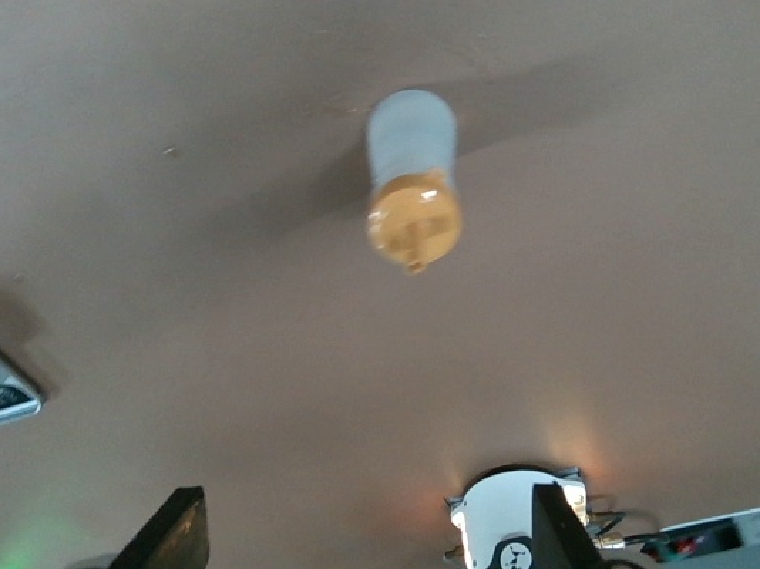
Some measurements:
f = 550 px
on the wrist cam picture how far up or down is the orange cap at pixel [414, 222] from where the fingers aim
Reply in plain English.

0.081 m up in the tool frame.

Measure the sideways offset of the orange cap at pixel [414, 222] from the jaws. Reply in plain English.

From here, 0.017 m to the right.

what's the forward distance to the orange cap at pixel [414, 222] from the fingertips along the gripper's axis
Reply in plain English.

Approximately 0.170 m.

